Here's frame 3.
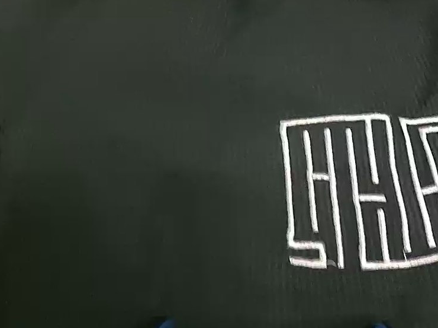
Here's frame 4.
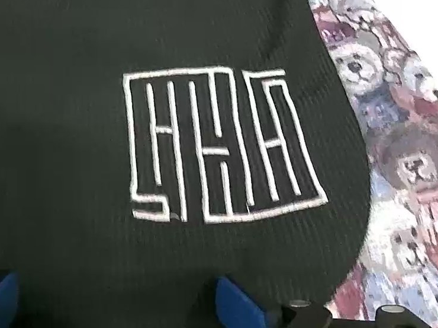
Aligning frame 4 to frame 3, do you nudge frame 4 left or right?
right

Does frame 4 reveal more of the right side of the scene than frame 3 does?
yes

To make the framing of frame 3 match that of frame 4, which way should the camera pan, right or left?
right

